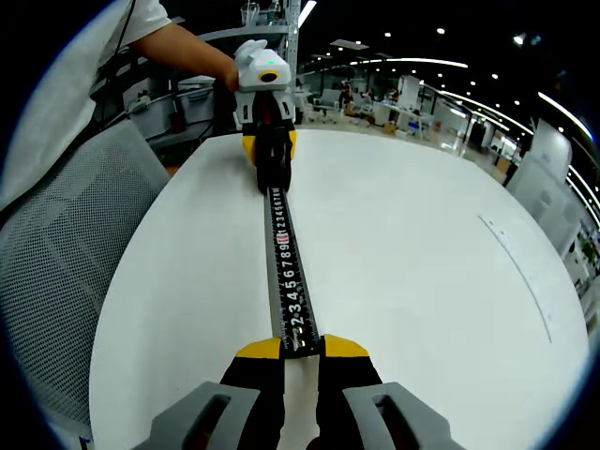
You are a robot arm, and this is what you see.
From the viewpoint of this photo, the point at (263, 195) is 0.26 m away.
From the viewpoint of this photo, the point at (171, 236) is 0.19 m away.
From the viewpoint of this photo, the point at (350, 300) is 0.15 m away.
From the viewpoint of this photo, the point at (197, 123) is 1.06 m away.
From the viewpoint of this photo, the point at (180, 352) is 0.11 m away.
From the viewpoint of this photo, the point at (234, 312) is 0.14 m away.
